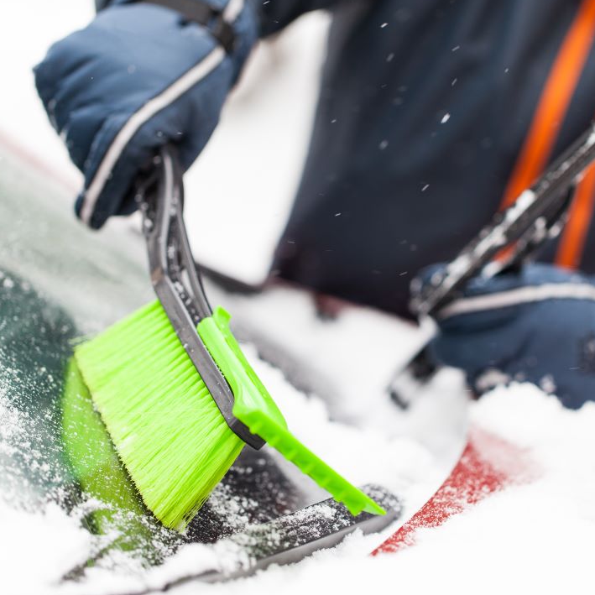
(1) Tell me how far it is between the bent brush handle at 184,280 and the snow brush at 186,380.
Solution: approximately 90 millimeters
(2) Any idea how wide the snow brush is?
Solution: approximately 107 millimeters
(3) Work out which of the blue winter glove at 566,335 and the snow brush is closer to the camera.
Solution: the snow brush
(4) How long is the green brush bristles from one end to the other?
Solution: approximately 138 millimeters
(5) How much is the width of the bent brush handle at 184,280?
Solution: approximately 34 millimeters
